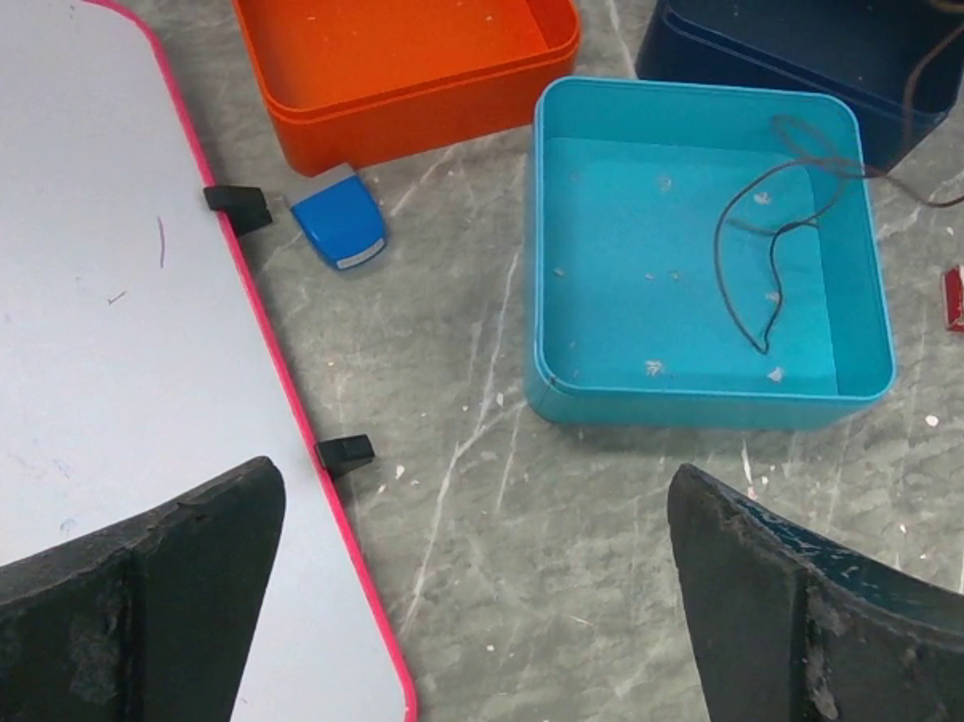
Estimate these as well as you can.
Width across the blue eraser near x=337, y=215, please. 1.7 in.
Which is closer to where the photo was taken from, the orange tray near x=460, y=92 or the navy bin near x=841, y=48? The orange tray.
